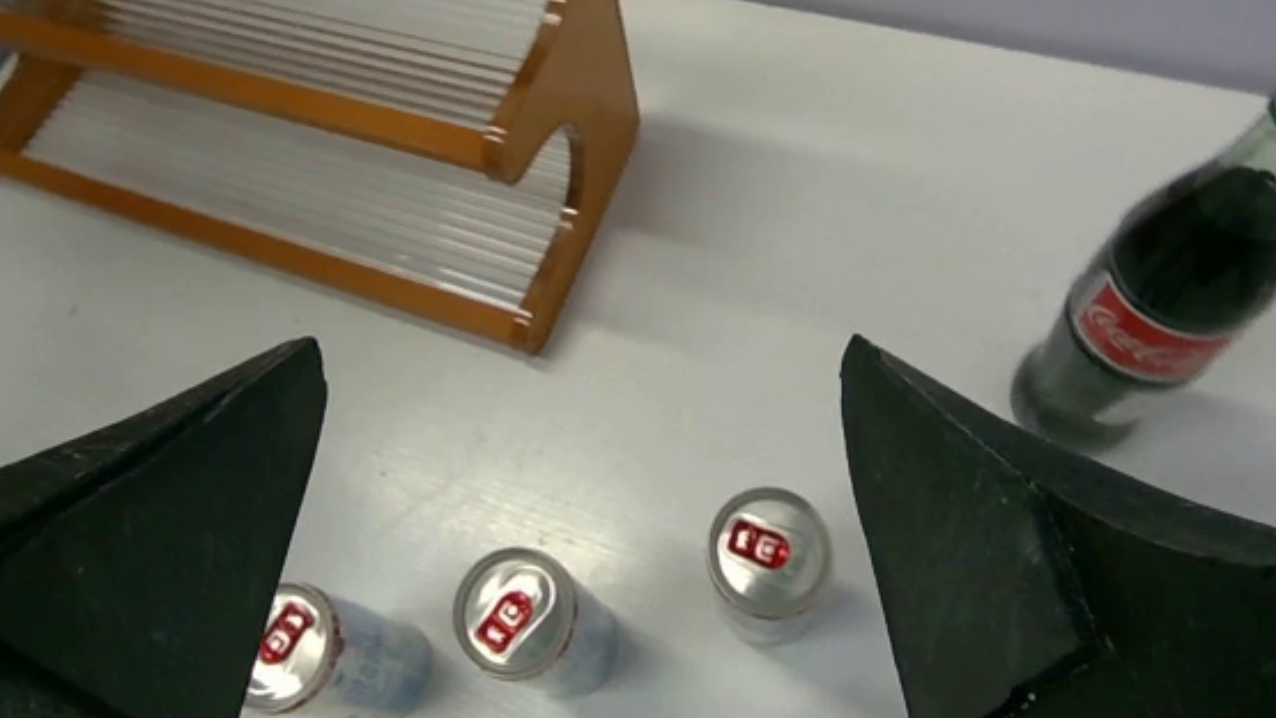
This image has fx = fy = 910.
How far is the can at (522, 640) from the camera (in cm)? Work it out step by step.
Real size ≈ 4.9 cm
Edge pixels: (490, 675), (577, 583)
Size in the image = √((577 − 490)² + (675 − 583)²) = 127 px
Distance from the camera = focal length × real size / size in the image = 910 × 4.9 / 127 = 35.1 cm
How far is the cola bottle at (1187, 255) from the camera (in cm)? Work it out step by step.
Real size ≈ 5.9 cm
Edge pixels: (1137, 205), (1252, 320)
Size in the image = √((1252 − 1137)² + (320 − 205)²) = 163 px
Distance from the camera = focal length × real size / size in the image = 910 × 5.9 / 163 = 32.9 cm
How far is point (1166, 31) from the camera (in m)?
0.579
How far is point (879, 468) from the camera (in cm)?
12.7
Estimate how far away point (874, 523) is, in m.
0.129
